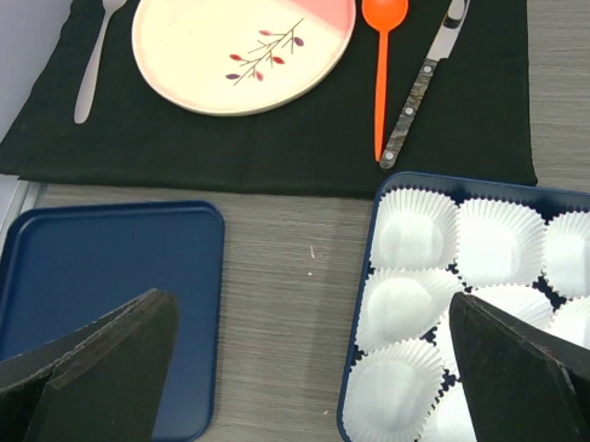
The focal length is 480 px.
The estimated depth of the spot at pixel (476, 16) from the camera is 421 mm.
The estimated depth of the spot at pixel (423, 34) from the camera is 420 mm.
The estimated depth of the spot at pixel (324, 120) from the camera is 401 mm.
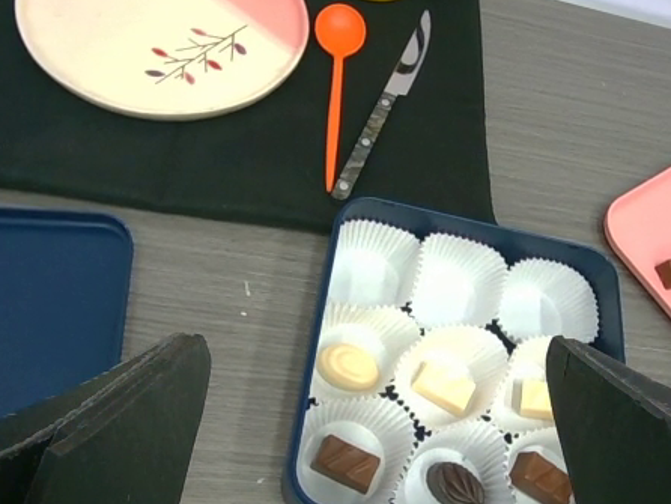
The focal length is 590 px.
The estimated depth of the spot at pixel (270, 161) from the camera is 420 mm.
The estimated depth of the spot at pixel (646, 462) from the camera is 89 mm.
The estimated depth of the spot at pixel (512, 300) from the camera is 379 mm.
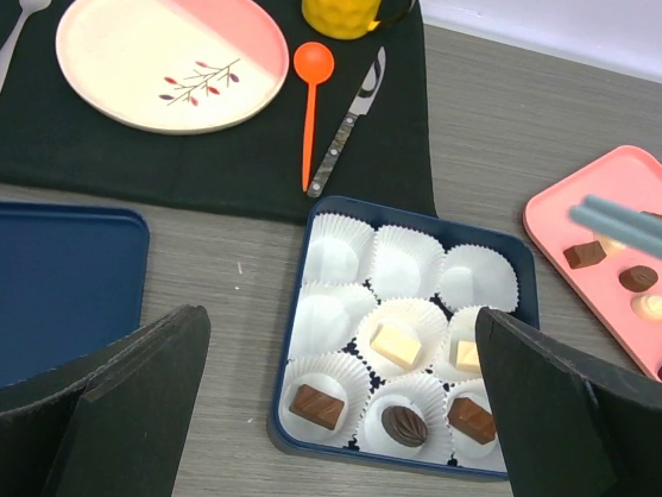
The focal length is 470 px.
The estimated depth of the spot at pixel (656, 285) from the camera is 443 mm.
The estimated depth of the spot at pixel (459, 39) from the camera is 565 mm.
The estimated depth of the spot at pixel (411, 356) from the camera is 349 mm.
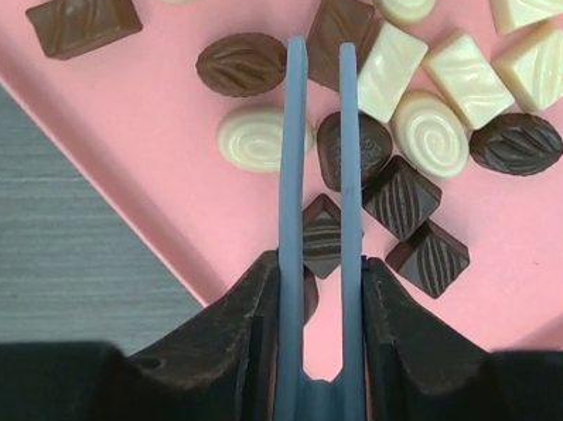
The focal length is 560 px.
The estimated depth of the spot at pixel (30, 255) from the camera is 254 mm.
The estimated depth of the spot at pixel (379, 27) from the camera is 201 mm.
The estimated depth of the spot at pixel (335, 48) from the camera is 201 mm.
